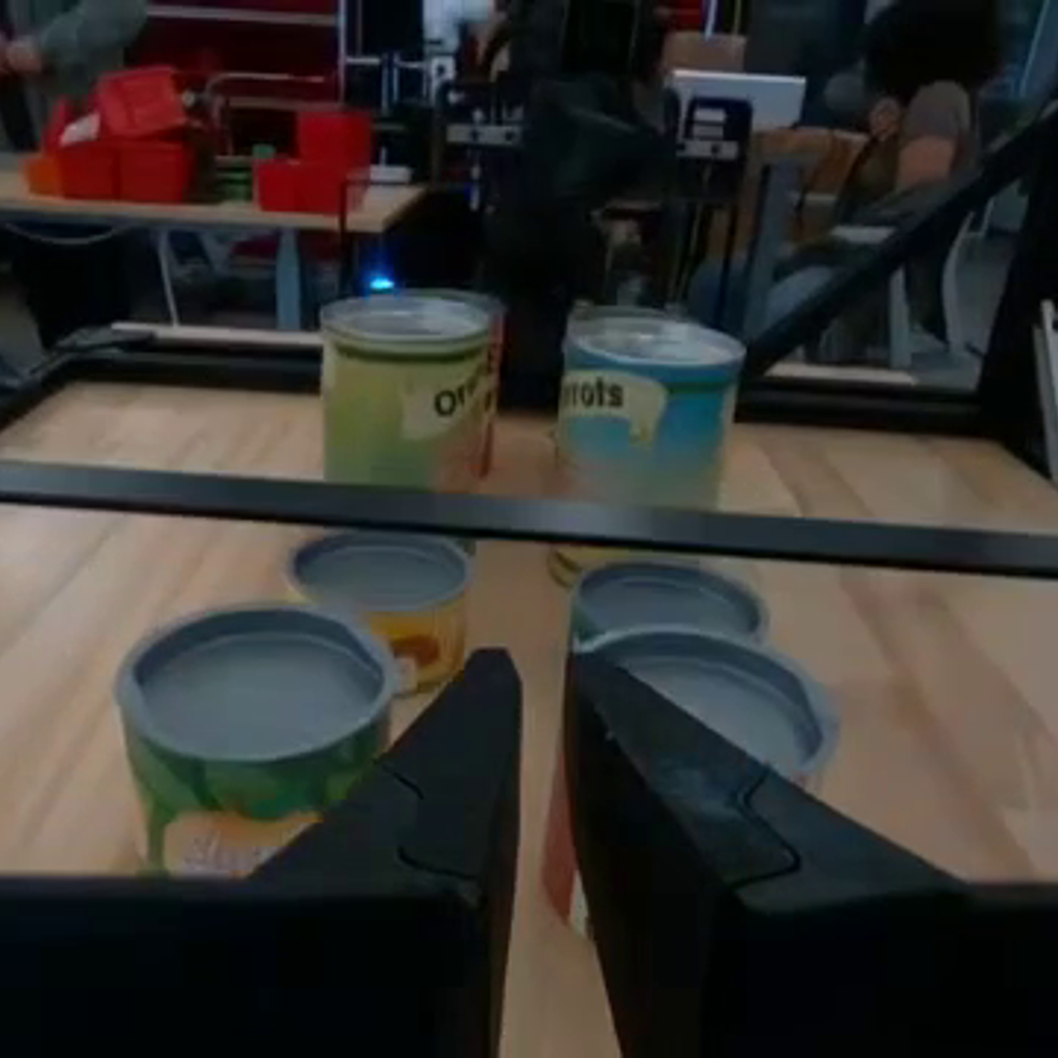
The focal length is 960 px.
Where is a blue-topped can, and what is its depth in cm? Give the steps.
Pixel: (650, 368)
Opposite edges: (562, 400), (732, 416)
Size in the image = √((732 - 562)² + (416 - 400)²) = 171 px
Physical size ≈ 6.5 cm
Distance = focal length × physical size / size in the image = 960 × 6.5 / 171 = 36.5 cm
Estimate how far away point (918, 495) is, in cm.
62.9
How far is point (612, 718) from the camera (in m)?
0.086
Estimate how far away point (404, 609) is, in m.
0.307
